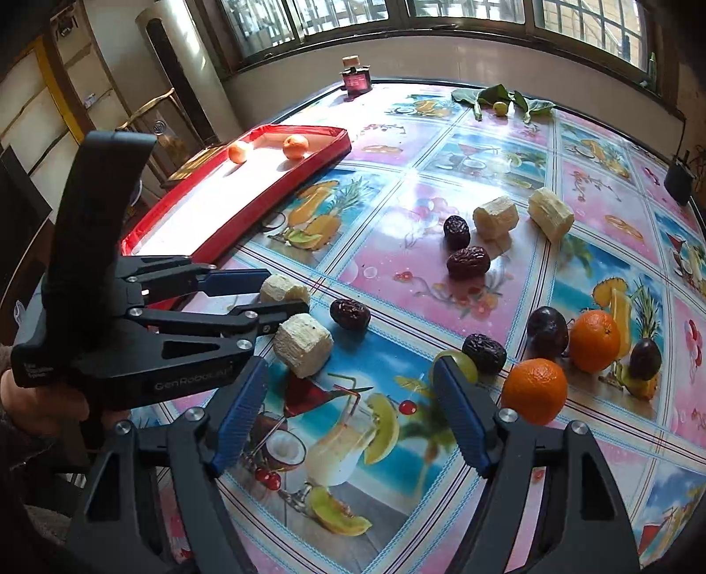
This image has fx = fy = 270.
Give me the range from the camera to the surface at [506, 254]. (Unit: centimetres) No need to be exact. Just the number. 18
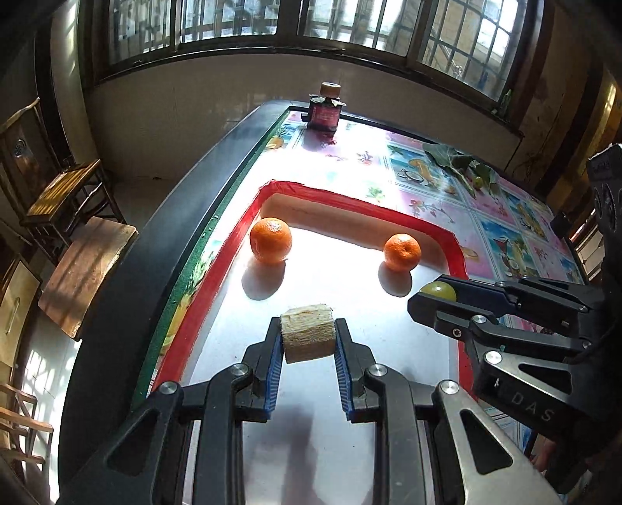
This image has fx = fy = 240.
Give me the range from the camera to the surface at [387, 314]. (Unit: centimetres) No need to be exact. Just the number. 19
